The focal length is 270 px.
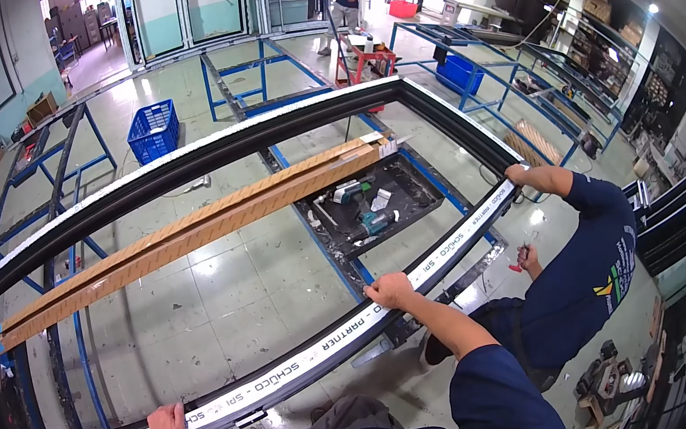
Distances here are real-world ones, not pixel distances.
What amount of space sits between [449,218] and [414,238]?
299 millimetres

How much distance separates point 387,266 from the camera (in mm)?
1695

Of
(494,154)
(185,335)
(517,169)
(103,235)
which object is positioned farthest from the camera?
(103,235)

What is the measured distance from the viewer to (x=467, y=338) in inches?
14.13

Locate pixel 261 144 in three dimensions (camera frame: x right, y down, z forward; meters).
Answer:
(-0.335, -0.285, 1.063)

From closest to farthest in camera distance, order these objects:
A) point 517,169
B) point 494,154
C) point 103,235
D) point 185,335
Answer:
point 517,169 < point 494,154 < point 185,335 < point 103,235

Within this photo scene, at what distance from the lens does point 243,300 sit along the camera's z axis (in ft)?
4.92

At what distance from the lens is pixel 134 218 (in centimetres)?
171.5

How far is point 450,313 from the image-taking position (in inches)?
17.93

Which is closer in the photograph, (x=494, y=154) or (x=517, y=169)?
(x=517, y=169)

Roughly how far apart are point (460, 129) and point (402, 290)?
1035 mm

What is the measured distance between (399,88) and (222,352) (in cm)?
180.9

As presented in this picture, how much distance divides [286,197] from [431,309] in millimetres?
606

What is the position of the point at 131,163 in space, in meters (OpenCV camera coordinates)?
(-2.047, -0.458, 2.031)

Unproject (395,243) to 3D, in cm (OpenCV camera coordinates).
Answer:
(36.2, 20.2, 185.6)

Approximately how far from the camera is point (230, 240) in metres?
1.74

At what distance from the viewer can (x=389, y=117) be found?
3060 millimetres

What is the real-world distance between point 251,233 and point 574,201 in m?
1.80

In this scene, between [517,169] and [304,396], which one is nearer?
[517,169]

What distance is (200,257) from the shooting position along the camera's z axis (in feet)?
5.34

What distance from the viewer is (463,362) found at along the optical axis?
1.065 ft

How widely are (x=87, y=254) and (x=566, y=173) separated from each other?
9.132 feet
